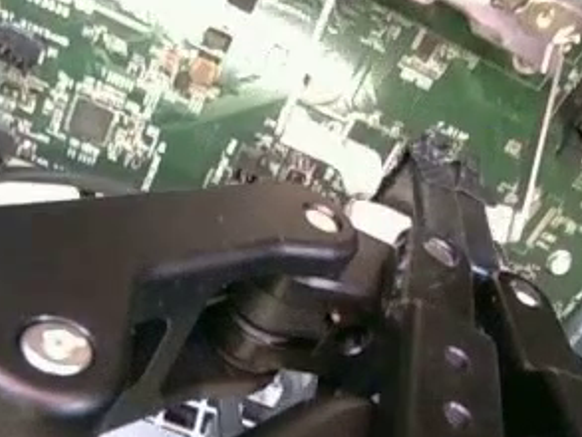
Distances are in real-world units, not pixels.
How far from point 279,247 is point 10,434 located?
47mm

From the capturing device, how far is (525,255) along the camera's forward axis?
24.2 centimetres

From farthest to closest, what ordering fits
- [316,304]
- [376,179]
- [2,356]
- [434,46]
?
[376,179] > [434,46] > [316,304] > [2,356]

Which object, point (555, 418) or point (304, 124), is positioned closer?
point (555, 418)

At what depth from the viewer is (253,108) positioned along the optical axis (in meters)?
0.226

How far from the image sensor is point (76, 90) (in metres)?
0.228

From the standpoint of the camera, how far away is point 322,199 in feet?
0.401

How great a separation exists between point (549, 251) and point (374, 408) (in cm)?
17.3

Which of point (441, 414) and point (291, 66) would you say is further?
point (291, 66)

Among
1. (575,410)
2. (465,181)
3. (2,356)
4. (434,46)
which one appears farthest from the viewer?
(434,46)

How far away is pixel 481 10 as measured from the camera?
0.196 m

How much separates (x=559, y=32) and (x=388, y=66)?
0.151 feet

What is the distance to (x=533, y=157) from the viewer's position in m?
0.225

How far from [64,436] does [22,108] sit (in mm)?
181

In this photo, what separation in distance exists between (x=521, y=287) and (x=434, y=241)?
1.8cm

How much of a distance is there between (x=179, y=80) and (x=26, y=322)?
0.517 feet

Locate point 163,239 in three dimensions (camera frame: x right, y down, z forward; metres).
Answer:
(-0.015, 0.002, 0.094)

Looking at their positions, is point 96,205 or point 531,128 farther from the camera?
point 531,128

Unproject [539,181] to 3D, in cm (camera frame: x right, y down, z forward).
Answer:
(7.4, -1.1, 22.9)

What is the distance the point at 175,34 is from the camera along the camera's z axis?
21.7cm

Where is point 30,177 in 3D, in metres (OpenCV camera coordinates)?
(-0.073, -0.011, 0.234)

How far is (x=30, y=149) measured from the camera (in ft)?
0.784

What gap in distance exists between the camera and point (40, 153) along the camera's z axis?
0.788 ft
